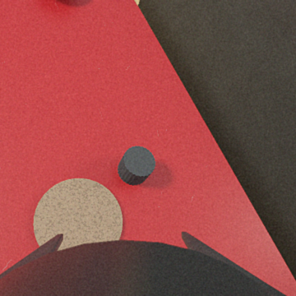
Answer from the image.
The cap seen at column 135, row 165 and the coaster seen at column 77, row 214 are 8.5 centimeters apart.
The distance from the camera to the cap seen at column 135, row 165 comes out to 30.8 centimeters.
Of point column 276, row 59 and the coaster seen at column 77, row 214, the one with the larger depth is point column 276, row 59.
